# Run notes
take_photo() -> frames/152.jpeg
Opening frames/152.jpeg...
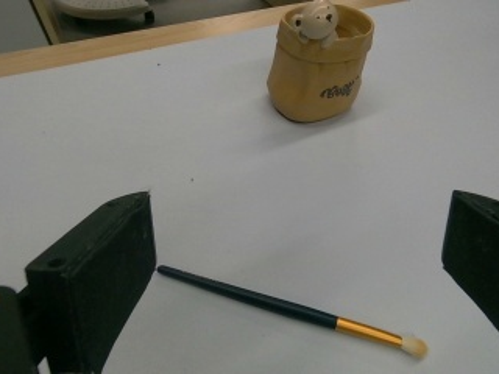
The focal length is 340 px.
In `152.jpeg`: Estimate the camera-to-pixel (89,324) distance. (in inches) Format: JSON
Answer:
{"answer_in": 2.6}
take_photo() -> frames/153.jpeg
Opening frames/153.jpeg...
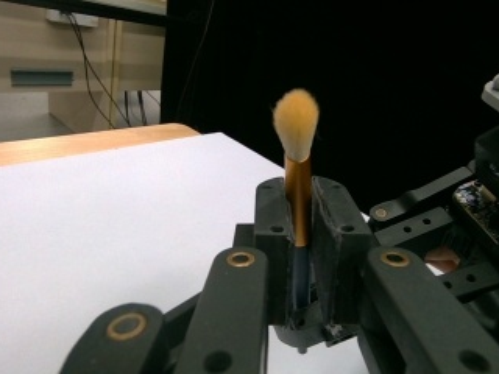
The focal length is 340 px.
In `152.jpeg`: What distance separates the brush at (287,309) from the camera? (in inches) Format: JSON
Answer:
{"answer_in": 7.6}
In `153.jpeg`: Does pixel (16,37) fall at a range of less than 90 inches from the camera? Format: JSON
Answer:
{"answer": true}
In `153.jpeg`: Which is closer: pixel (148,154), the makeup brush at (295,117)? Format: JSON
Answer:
{"answer": "makeup brush at (295,117)"}
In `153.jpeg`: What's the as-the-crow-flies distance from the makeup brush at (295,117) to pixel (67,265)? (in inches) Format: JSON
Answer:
{"answer_in": 10.1}
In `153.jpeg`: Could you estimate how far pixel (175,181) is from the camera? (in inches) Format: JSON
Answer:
{"answer_in": 16.5}
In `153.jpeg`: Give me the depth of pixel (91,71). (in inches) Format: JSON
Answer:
{"answer_in": 56.7}
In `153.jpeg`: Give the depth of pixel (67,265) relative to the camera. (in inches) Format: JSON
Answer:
{"answer_in": 10.7}
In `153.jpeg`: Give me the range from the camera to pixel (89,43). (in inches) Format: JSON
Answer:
{"answer_in": 54.2}
